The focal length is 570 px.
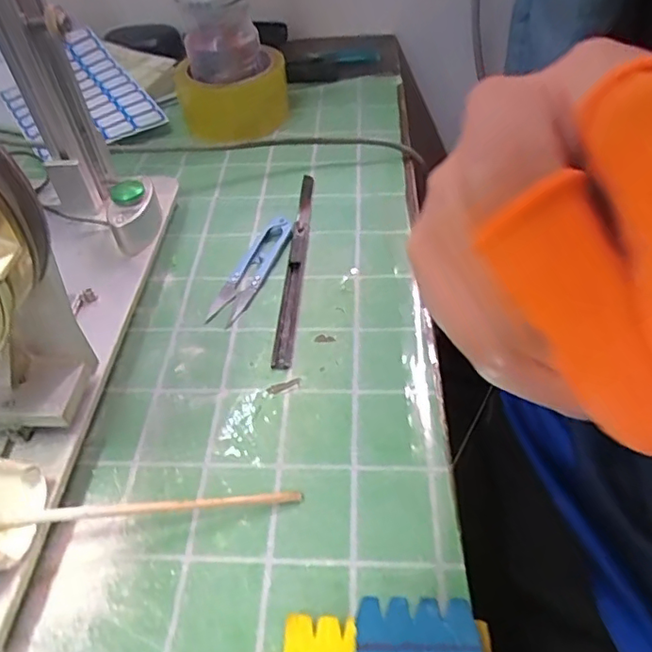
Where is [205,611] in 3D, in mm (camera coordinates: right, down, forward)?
(-52, 125, 244)

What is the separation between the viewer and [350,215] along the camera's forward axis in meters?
0.428

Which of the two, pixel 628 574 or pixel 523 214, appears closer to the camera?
pixel 523 214

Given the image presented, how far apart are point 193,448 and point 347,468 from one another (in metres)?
0.084

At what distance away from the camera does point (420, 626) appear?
214 mm

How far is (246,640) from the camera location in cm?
23.5

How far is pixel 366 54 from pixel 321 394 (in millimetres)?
427

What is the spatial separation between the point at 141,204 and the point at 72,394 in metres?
0.147

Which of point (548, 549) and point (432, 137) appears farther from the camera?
point (432, 137)

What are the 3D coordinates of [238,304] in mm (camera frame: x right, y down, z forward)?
(-57, -14, 369)

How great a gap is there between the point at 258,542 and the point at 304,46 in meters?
0.536

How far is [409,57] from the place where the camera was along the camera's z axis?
0.664 metres

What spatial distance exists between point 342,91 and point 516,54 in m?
0.209

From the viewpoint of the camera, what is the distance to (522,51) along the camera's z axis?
0.608 meters

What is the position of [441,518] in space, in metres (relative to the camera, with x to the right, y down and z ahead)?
(0.054, 0.091, 0.266)

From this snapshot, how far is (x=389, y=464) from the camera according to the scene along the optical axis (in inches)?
11.33

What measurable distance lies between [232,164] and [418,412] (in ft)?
0.928

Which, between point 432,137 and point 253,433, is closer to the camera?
point 253,433

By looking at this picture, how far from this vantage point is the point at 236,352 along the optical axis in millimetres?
343

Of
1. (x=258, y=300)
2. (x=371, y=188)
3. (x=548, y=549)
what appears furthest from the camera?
(x=371, y=188)

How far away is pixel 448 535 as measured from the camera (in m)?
0.260

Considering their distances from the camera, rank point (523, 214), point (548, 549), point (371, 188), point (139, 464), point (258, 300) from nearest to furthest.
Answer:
point (523, 214)
point (139, 464)
point (548, 549)
point (258, 300)
point (371, 188)

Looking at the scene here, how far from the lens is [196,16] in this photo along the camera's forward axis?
1.431 feet
